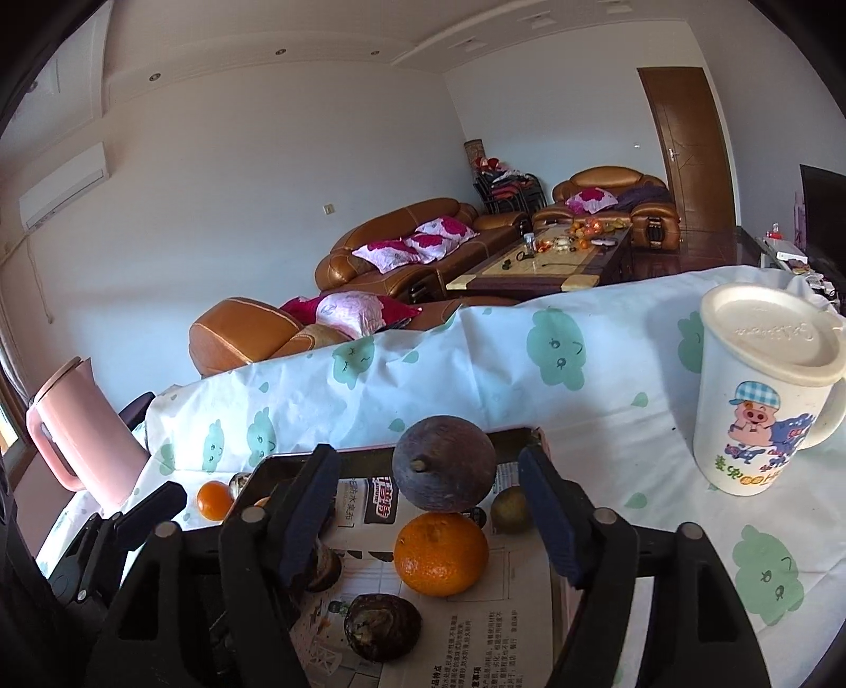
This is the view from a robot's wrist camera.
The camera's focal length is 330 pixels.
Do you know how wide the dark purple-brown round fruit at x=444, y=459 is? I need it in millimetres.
45mm
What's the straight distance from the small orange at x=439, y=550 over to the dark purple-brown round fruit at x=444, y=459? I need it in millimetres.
47mm
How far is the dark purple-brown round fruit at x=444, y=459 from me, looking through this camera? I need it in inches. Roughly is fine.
5in
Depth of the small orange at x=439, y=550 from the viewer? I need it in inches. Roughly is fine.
5in
